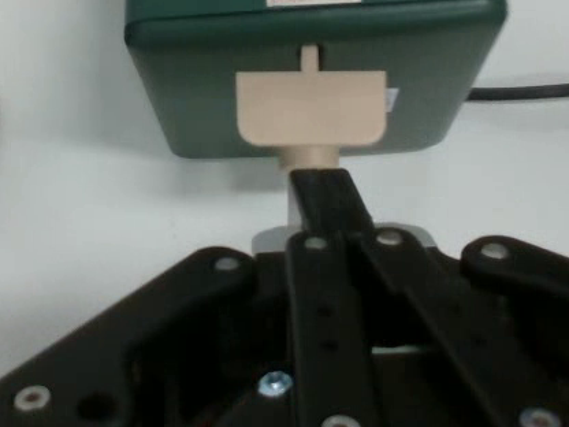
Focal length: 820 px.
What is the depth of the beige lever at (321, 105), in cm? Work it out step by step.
Actual size: about 4.6 cm
Edge pixels: (237, 111), (386, 102)
Apparent size = sqrt((386 - 237)^2 + (111 - 102)^2) = 149 px
Distance from the camera = focal length * actual size / apparent size = 820 * 4.6 / 149 = 25.3 cm
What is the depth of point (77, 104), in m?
0.430
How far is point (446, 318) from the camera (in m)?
0.117
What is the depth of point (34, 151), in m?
0.424
